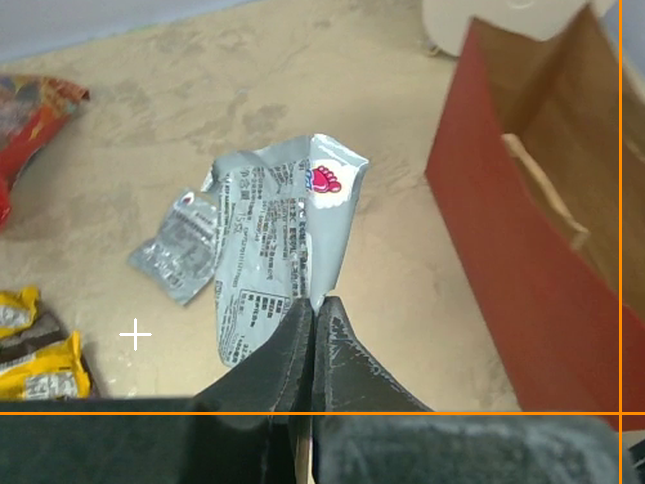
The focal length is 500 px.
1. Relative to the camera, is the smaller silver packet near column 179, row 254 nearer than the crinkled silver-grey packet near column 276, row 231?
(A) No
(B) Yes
A
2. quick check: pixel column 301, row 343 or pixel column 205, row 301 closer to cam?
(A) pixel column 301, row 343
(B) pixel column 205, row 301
A
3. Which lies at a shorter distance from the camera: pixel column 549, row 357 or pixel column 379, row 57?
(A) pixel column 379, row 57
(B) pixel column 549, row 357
B
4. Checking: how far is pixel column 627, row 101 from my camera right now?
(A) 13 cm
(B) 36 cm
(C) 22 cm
B
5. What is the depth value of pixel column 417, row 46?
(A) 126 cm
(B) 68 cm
B
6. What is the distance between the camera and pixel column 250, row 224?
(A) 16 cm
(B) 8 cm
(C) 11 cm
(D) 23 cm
A
